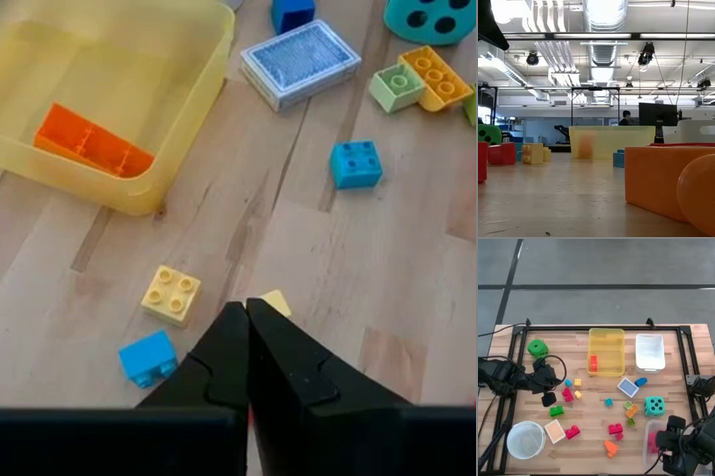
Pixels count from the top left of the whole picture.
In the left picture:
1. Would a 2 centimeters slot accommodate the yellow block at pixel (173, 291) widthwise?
no
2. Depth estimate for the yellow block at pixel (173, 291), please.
11.6 inches
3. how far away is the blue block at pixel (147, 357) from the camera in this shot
10.4 inches
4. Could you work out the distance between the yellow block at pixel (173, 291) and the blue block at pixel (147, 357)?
2.0 inches
